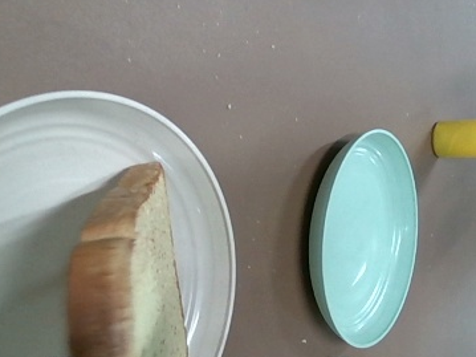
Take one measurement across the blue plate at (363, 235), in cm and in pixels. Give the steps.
Actual size ~ 20.0 cm
Edges: (363, 134), (363, 347)
Size in pixels = 347 - 134 = 213 px
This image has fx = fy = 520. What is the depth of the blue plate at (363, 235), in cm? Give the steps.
Depth = focal length * actual size / size in pixels = 520 * 20.0 / 213 = 48.8 cm
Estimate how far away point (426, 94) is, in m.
0.648
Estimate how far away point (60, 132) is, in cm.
24.3
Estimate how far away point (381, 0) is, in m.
0.537
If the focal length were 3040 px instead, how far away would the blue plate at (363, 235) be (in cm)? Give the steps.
Depth = focal length * actual size / size in pixels = 3040 * 20.0 / 213 = 285.4 cm
